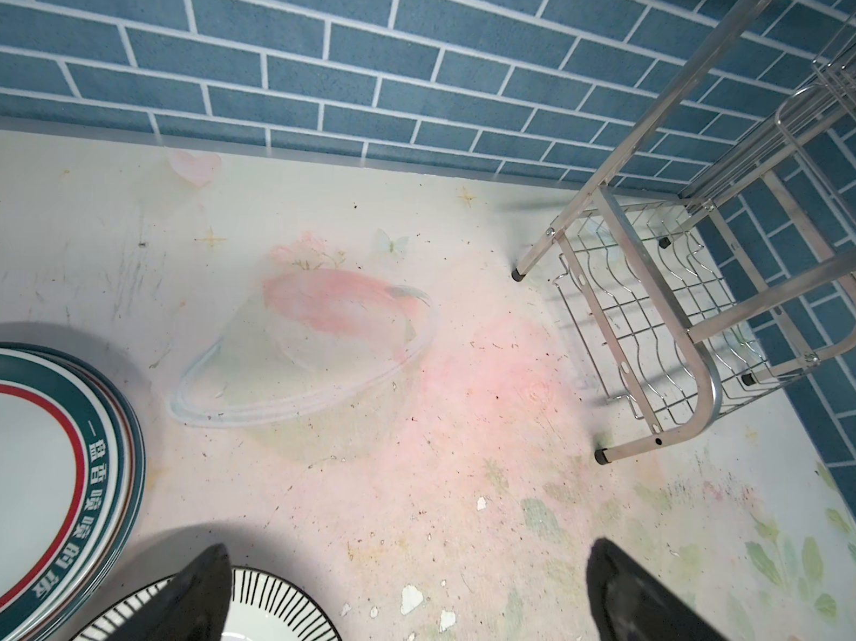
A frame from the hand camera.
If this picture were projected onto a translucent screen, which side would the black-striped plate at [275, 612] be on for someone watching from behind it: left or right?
right
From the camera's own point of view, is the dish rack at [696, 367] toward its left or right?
right
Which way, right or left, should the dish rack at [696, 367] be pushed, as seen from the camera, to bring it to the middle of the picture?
left
